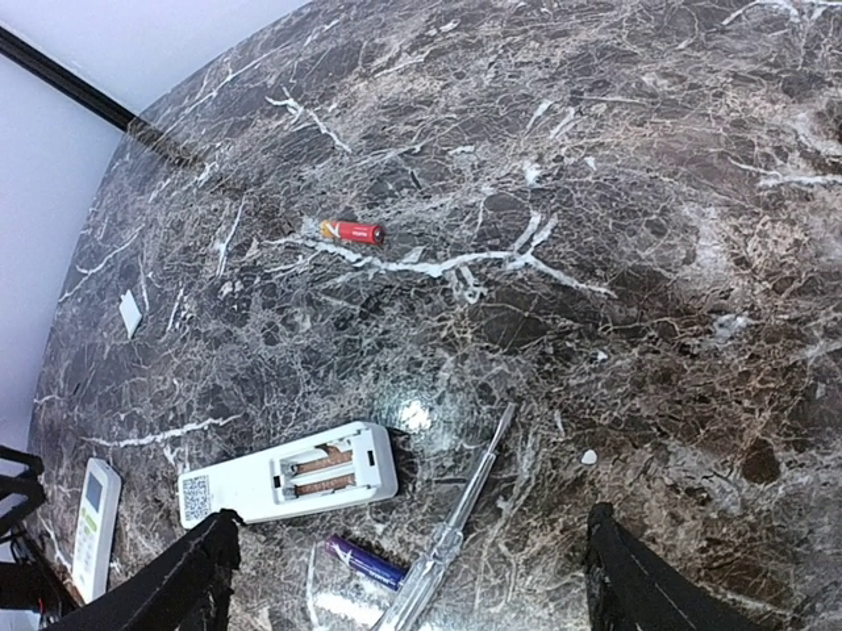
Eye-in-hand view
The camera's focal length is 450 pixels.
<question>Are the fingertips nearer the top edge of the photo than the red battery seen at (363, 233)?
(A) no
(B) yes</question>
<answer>(A) no</answer>
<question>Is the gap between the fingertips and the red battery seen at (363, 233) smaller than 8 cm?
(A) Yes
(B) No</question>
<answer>(B) No</answer>
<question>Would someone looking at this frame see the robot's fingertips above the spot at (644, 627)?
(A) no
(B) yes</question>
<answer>(B) yes</answer>
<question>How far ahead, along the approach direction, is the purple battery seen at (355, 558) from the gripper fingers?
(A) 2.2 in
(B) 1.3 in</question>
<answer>(A) 2.2 in</answer>
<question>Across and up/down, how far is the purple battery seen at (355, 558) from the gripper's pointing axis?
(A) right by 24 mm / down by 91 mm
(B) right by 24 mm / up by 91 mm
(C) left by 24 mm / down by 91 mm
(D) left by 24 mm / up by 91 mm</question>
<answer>(C) left by 24 mm / down by 91 mm</answer>
